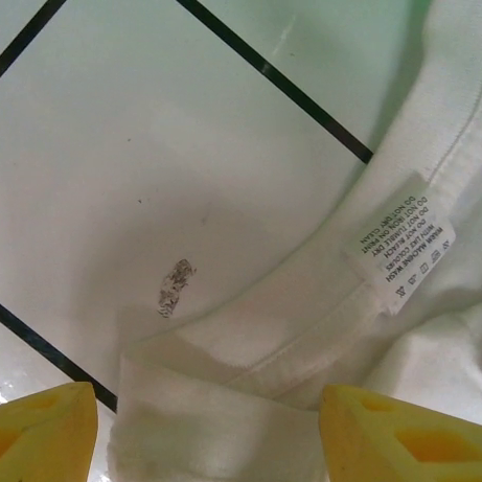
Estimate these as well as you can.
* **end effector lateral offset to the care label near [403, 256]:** Right by 2.2 in.
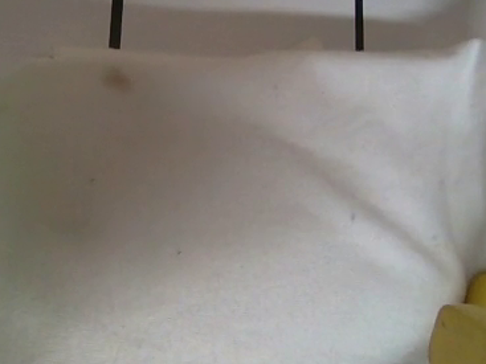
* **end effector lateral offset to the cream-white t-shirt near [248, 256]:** Right by 0.9 in.
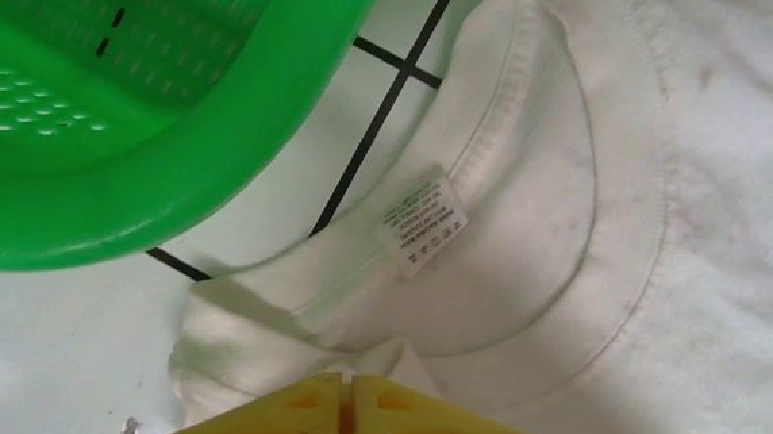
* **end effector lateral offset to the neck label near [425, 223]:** Right by 1.1 in.
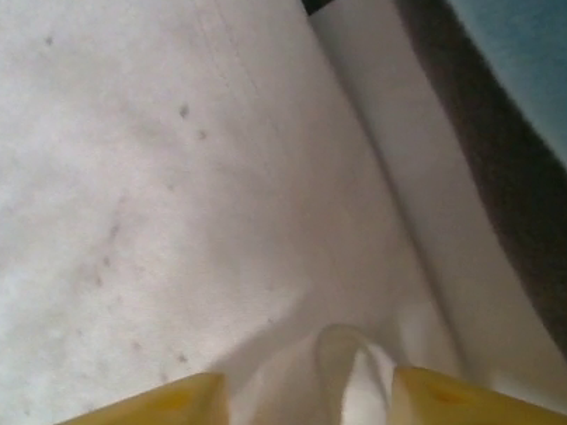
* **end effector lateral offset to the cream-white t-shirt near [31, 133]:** Left by 3.0 in.
